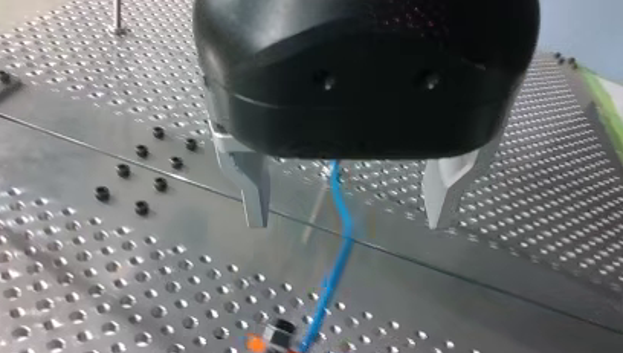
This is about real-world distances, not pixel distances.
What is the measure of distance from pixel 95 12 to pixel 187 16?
0.113 m

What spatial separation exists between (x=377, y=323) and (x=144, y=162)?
0.226 m

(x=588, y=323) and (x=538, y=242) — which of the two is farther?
(x=538, y=242)

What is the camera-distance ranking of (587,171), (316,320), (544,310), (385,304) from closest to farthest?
(316,320) < (385,304) < (544,310) < (587,171)

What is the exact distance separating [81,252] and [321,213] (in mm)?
184

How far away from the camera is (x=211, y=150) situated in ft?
1.380

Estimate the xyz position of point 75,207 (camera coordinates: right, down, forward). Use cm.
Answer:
(-16.7, 2.2, 33.1)

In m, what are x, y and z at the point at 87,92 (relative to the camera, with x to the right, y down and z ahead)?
(-0.209, -0.078, 0.438)

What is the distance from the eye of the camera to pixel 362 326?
0.317 metres

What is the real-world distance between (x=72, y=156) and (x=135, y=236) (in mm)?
97

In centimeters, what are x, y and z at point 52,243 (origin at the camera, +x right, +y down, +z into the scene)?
(-16.9, 4.4, 30.4)

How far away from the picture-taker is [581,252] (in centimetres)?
45.2

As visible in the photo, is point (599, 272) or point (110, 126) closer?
point (110, 126)

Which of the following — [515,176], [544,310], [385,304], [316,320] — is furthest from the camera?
[515,176]

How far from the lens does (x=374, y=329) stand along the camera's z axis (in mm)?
318

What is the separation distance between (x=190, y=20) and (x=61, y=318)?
1.480 feet

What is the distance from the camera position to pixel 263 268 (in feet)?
1.090

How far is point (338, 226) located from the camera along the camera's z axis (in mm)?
388

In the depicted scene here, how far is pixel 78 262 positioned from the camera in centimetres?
29.7

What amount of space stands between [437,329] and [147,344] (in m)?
0.196

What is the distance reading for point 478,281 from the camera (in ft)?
1.254

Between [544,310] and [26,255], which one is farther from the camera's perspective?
[544,310]

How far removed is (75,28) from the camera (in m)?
0.520
